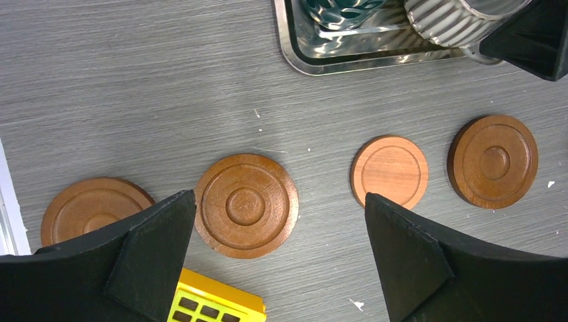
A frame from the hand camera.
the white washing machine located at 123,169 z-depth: not visible
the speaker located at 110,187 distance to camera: can't see any speaker
